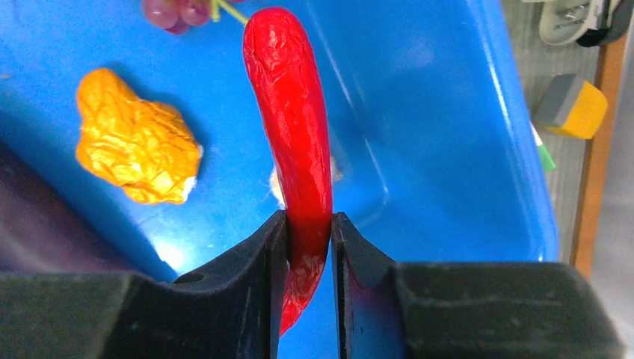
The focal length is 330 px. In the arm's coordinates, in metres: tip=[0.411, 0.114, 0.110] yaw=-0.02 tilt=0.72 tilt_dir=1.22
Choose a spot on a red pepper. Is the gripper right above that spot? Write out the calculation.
Red pepper: at (276, 46)
Spot straight below the gripper: (310, 218)
Error right in the picture ~ -0.018 m
Error up in the picture ~ 0.067 m
Picture right, in the arm's axes = (cos(yaw), sin(yaw)) = (cos(-0.02), sin(-0.02)) = (1.000, -0.020)
Picture up, in the arm's axes = (-sin(yaw), cos(yaw)) = (0.020, 1.000)
Move = error right * picture right + error up * picture up = -0.018 * (1.000, -0.020) + 0.067 * (0.020, 1.000) = (-0.017, 0.067) m
New position = tip + move = (0.411, 0.114) + (-0.017, 0.067) = (0.394, 0.181) m
Length of the move = sqrt((-0.017)**2 + 0.067**2) = 0.069 m
Lined up (within 0.02 m)? 0.069 >= 0.02, so no
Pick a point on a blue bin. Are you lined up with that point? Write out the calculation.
Blue bin: at (441, 192)
Spot straight below the gripper: (310, 218)
Error right in the picture ~ 0.089 m
Error up in the picture ~ -0.001 m
Picture right, in the arm's axes = (cos(yaw), sin(yaw)) = (cos(-0.02), sin(-0.02)) = (1.000, -0.020)
Picture up, in the arm's axes = (-sin(yaw), cos(yaw)) = (0.020, 1.000)
Move = error right * picture right + error up * picture up = 0.089 * (1.000, -0.020) + (-0.001) * (0.020, 1.000) = (0.089, -0.003) m
New position = tip + move = (0.411, 0.114) + (0.089, -0.003) = (0.500, 0.111) m
Length of the move = sqrt(0.089**2 + (-0.003)**2) = 0.089 m
Lined up (within 0.02 m)? 0.089 >= 0.02, so no
